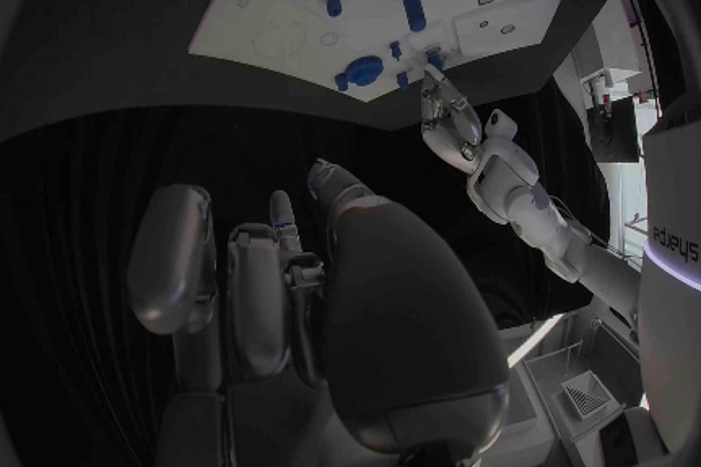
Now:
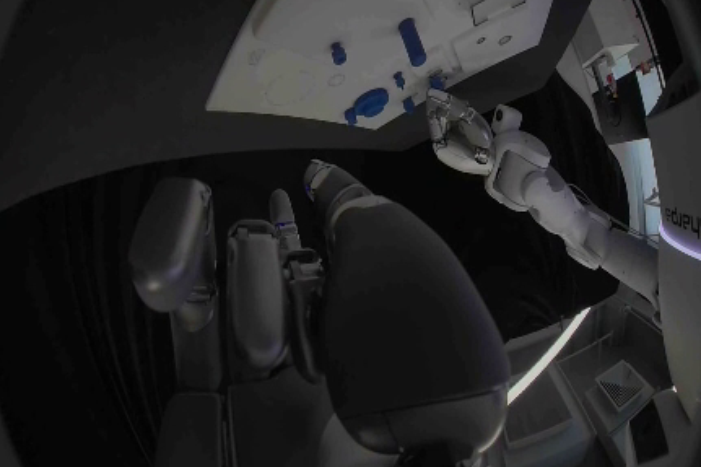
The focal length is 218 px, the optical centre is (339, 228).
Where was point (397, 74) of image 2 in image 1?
[394, 43]
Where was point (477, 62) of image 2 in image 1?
[477, 48]
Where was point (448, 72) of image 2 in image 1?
[446, 51]
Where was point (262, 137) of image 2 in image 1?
[247, 92]
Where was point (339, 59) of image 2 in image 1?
[334, 11]
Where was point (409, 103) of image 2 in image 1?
[403, 78]
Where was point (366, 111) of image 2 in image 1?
[358, 79]
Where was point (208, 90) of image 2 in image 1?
[193, 30]
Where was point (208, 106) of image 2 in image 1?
[192, 48]
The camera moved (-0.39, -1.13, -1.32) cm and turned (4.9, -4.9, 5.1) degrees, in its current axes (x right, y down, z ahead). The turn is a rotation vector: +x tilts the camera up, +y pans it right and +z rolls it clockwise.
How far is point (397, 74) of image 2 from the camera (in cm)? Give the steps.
Same point in image 1: (394, 43)
Lens distortion: too large to triangulate
Estimated depth ≈ 28.2 cm
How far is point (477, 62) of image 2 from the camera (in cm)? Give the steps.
Same point in image 1: (477, 48)
Lens distortion: too large to triangulate
Estimated depth ≈ 28.6 cm
